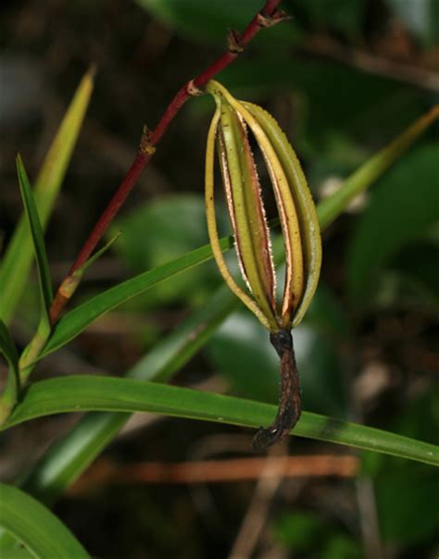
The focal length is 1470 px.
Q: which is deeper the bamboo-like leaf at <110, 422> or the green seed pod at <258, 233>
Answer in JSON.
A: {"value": "bamboo-like leaf"}
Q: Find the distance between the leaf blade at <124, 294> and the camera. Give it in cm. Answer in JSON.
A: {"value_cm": 23.4}
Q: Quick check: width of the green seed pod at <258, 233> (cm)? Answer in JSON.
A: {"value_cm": 1.6}
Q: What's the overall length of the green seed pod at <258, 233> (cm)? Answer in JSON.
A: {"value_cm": 5.2}
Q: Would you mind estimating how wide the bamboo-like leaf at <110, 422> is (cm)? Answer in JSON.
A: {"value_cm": 0.7}
